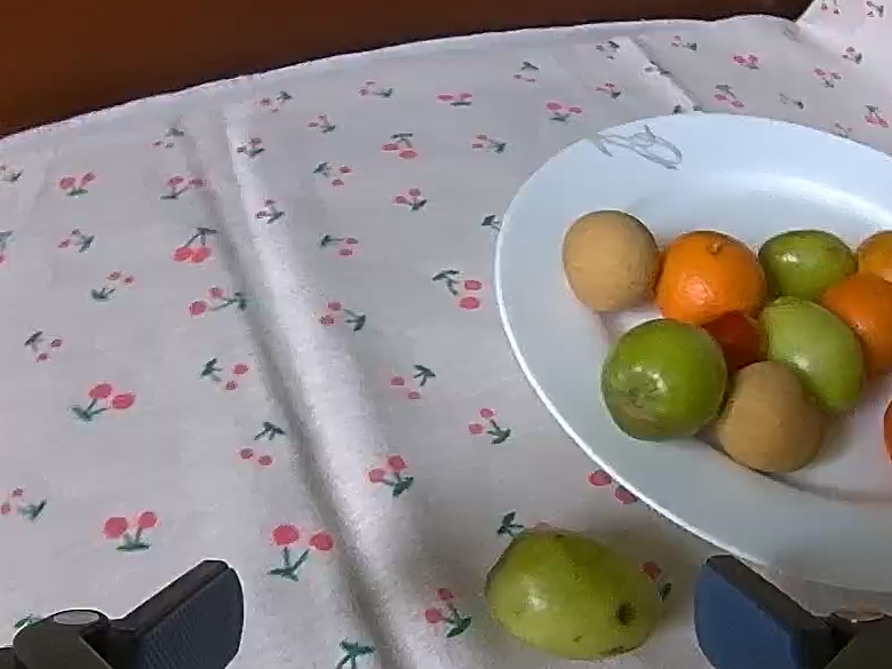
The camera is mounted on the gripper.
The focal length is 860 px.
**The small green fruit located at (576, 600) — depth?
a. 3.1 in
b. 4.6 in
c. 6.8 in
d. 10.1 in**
c.

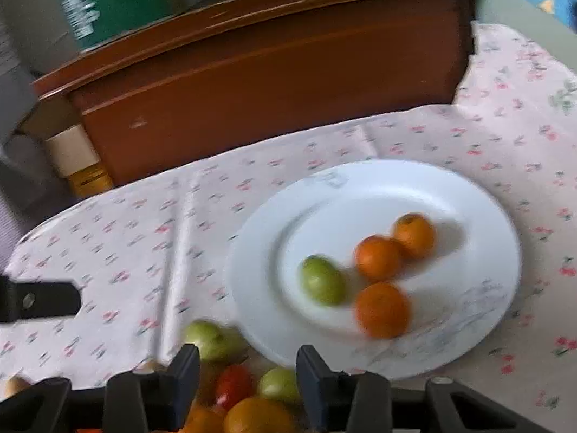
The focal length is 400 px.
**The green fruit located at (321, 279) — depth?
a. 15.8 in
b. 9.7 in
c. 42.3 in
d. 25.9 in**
b.

